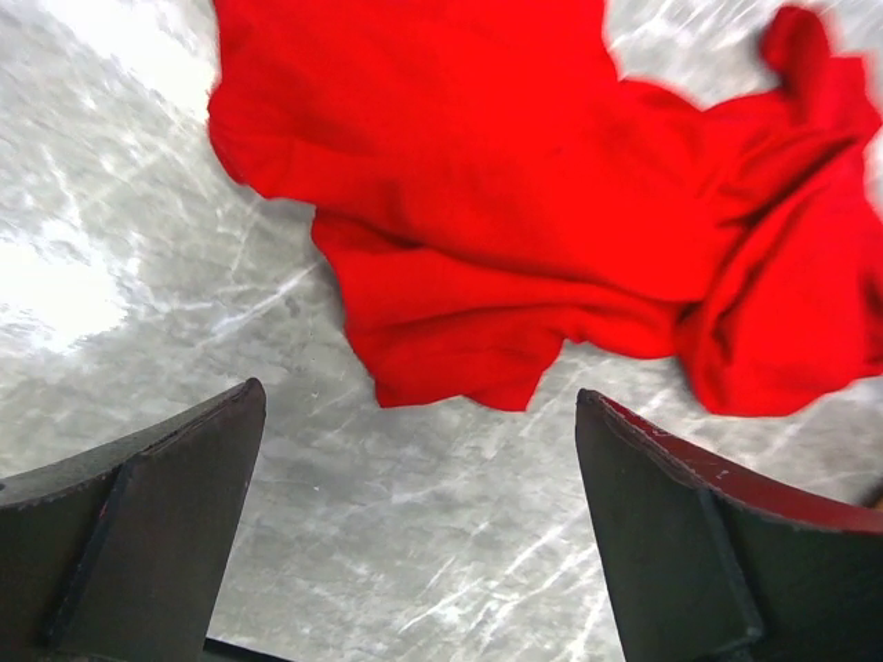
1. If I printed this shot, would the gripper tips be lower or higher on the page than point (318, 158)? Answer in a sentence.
In the shot, the gripper tips appear lower than point (318, 158).
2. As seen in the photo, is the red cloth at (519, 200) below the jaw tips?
No.
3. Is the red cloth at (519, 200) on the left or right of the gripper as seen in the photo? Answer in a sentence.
The answer is right.
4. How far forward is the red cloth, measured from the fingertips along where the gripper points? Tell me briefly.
0.087 m more.
